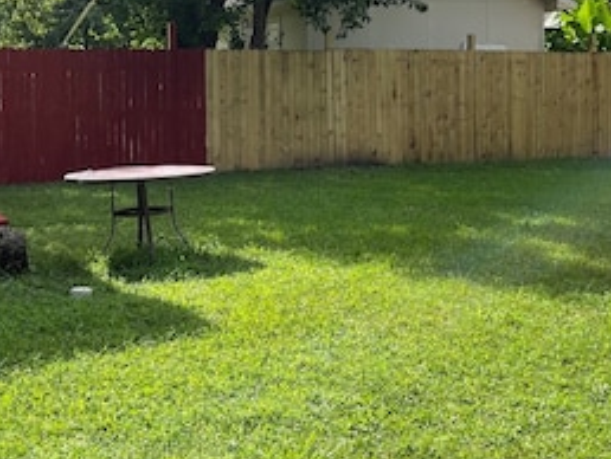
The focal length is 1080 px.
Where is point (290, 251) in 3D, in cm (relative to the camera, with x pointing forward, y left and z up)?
(785, 11, -15)

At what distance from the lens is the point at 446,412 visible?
13.4 ft

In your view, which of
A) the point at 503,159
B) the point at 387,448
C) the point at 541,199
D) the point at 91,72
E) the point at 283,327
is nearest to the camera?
the point at 387,448

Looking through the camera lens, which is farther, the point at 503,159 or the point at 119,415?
the point at 503,159

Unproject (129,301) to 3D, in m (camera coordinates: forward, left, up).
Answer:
(6.19, 0.99, -0.40)

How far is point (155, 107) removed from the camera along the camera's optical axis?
13.0 meters

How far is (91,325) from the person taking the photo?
562 cm

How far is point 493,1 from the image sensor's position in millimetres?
19357

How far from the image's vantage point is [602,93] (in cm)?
1583

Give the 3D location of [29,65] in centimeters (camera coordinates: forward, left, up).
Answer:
(1227, 314, 188)

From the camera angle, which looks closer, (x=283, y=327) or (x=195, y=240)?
(x=283, y=327)

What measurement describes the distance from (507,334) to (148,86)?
8517mm

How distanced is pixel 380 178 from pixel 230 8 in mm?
3468

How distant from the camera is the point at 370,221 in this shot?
9.25m

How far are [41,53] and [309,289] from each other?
279 inches

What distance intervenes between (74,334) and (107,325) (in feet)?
0.73

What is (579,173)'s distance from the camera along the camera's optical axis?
43.8 ft

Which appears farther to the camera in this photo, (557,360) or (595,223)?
(595,223)

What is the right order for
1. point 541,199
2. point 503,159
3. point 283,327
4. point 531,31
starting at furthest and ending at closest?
point 531,31 → point 503,159 → point 541,199 → point 283,327

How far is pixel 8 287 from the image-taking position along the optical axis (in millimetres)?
6610

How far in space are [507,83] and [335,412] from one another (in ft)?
38.3

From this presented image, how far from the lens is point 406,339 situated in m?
5.19

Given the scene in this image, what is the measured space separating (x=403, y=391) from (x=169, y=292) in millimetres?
2431
